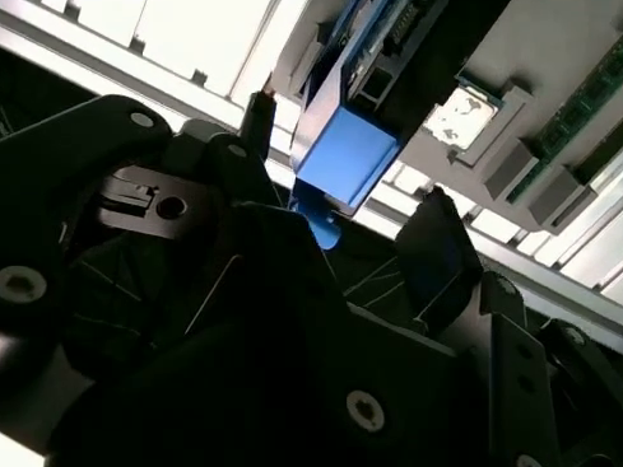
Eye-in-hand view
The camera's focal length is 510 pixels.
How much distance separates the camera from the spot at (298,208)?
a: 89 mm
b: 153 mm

b

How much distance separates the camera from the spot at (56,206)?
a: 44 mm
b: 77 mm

b

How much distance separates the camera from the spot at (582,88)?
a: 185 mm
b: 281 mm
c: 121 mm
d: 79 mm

b

